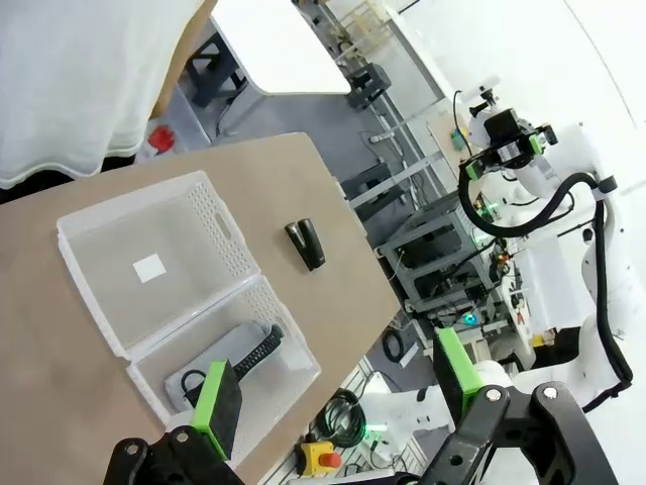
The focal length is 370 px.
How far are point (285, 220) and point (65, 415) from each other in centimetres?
62.7

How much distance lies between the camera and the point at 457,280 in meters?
2.424

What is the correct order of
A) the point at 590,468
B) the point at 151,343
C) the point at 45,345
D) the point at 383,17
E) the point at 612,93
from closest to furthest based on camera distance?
the point at 590,468 < the point at 45,345 < the point at 151,343 < the point at 612,93 < the point at 383,17

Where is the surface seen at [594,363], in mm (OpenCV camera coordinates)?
(502, 204, 506)

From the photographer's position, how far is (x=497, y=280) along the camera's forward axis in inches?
85.51

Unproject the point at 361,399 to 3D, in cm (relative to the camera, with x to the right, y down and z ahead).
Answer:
(12.1, 39.9, 92.3)

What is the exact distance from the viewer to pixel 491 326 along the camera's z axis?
230.9 cm

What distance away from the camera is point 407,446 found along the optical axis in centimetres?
100.0

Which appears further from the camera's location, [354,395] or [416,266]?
[416,266]

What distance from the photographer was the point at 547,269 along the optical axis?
187.8 cm

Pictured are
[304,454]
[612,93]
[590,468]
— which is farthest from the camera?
[612,93]

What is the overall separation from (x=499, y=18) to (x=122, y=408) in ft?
12.386

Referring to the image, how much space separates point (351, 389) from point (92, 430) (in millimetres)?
665

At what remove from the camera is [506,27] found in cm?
261.5

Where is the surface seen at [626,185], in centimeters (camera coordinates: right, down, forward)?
(286.0, -60.1, 247.3)

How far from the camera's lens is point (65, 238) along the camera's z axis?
45.1 centimetres

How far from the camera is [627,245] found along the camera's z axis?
1.587 feet

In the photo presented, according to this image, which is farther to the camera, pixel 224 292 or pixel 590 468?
pixel 224 292

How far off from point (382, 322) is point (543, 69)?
120.76 inches

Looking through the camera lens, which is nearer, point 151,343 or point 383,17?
point 151,343

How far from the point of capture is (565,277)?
1.798 meters

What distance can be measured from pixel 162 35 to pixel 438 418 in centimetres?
99.3

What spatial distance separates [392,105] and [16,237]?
3808mm
